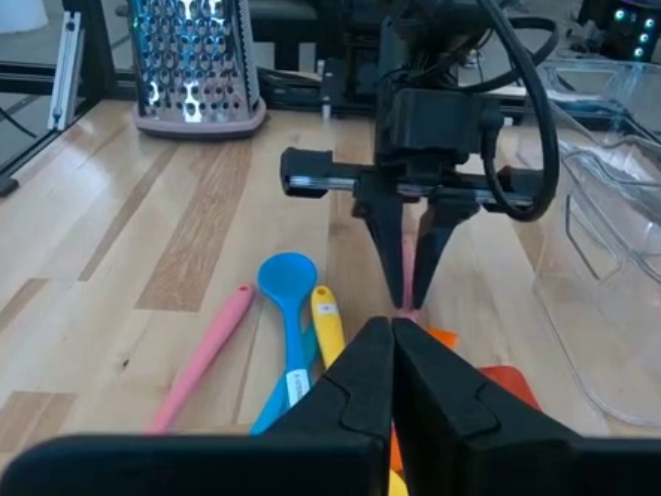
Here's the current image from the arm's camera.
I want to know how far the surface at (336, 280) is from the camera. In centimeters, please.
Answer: 38.3 cm
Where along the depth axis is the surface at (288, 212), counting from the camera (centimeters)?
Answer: 45.9 cm
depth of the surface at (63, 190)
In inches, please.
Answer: 18.7 in
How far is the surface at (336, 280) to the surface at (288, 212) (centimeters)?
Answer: 10.5 cm
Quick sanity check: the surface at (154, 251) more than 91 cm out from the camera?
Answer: No
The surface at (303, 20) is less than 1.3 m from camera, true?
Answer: Yes
